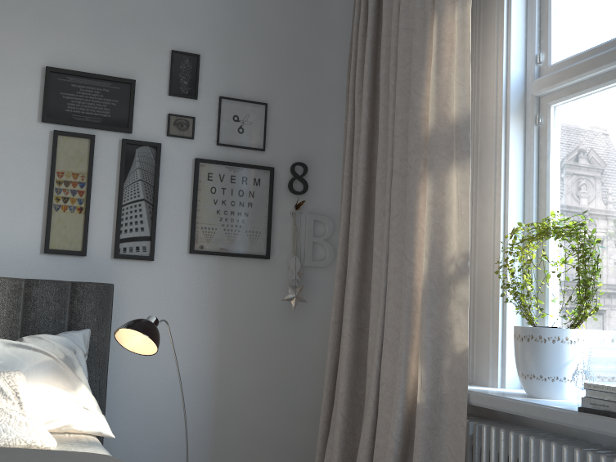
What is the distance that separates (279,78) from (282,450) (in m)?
1.67

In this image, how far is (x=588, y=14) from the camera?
242 cm

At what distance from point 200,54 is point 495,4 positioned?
4.16 feet

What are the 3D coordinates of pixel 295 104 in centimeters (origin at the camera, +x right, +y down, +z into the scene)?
(-6, -58, 335)

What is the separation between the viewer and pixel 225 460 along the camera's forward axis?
3072 mm

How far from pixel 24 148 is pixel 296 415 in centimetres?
163

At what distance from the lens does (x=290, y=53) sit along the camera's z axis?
3.36 m

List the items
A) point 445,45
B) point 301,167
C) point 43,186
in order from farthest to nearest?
point 301,167 → point 43,186 → point 445,45

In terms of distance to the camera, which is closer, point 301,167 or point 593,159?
point 593,159

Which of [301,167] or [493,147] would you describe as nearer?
[493,147]

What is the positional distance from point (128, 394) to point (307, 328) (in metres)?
0.84

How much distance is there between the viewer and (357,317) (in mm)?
2829

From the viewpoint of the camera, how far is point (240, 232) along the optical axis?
3.18 meters

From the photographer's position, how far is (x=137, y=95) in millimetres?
3057

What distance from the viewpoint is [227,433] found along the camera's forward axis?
3.09 m

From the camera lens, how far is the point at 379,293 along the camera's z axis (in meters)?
2.75

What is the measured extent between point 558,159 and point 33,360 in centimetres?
191

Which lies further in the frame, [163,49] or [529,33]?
[163,49]

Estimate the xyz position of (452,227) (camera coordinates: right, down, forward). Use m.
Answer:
(0.48, -0.01, 2.42)

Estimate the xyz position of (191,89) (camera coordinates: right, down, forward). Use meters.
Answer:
(-0.51, -0.62, 3.15)

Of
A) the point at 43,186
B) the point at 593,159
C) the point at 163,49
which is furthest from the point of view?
the point at 163,49

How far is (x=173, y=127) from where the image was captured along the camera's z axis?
3.10 m

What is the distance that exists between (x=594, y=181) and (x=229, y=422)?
1750 millimetres
